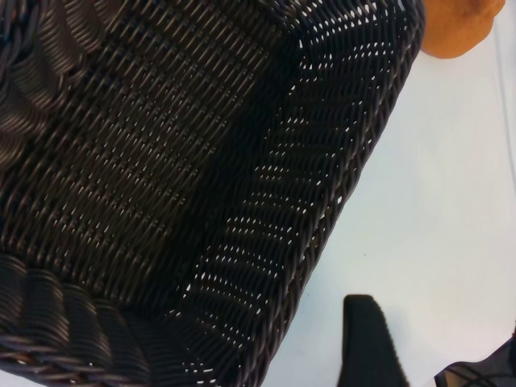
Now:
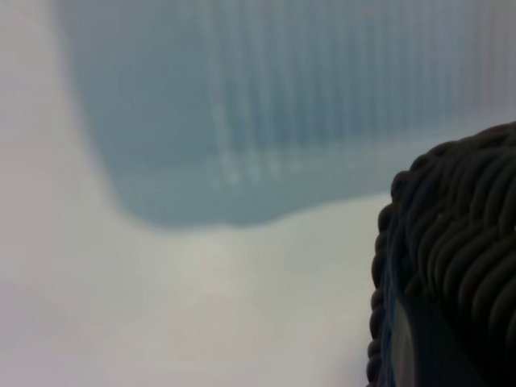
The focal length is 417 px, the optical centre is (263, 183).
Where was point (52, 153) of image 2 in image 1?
out of view
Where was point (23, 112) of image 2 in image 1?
out of view
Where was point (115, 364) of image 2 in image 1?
out of view
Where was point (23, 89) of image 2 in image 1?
out of view
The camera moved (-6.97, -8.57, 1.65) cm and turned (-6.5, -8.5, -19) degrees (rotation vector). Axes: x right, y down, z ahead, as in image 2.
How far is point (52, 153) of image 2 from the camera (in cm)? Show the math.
In image 1: out of view, so can't triangulate
Depth by eye ≈ 22.6 cm
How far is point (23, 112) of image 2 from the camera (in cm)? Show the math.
In image 1: out of view, so can't triangulate
Depth by eye ≈ 21.4 cm
